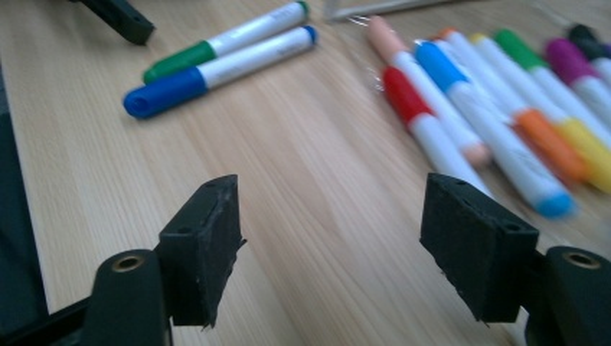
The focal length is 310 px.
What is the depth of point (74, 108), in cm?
18.8
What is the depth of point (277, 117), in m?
0.19
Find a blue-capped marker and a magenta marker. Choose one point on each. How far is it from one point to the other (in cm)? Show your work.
Blue-capped marker: at (176, 88), depth ≈ 18.1 cm
Magenta marker: at (571, 68), depth ≈ 21.1 cm
Difference in the image plane ≈ 25.6 cm
Depth difference = 21.1 - 18.1 = 3.0 cm
Distance = √(difference in the image plane² + depth difference²) = √(25.6² + 3.0²) = 25.8 cm
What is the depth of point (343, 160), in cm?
17.6
